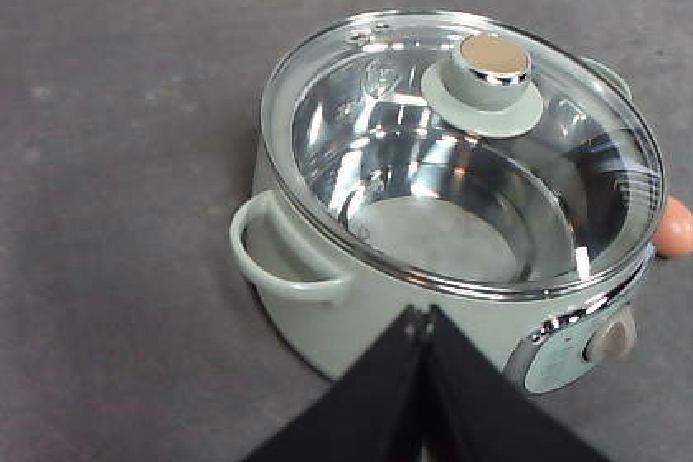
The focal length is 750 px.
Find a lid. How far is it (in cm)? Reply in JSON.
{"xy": [454, 152], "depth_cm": 53.1}
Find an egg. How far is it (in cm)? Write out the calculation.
Location: (675, 240)
Opposite edges: (670, 257), (688, 209)
Span in the image = sqrt((688 - 670)**2 + (257 - 209)**2) = 51 px
Actual span ~ 3.9 cm
Distance = focal length * actual span / span in the image = 750 * 3.9 / 51 = 57.4 cm
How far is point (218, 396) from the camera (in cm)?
43.7
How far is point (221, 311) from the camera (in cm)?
47.8
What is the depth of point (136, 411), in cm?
42.3
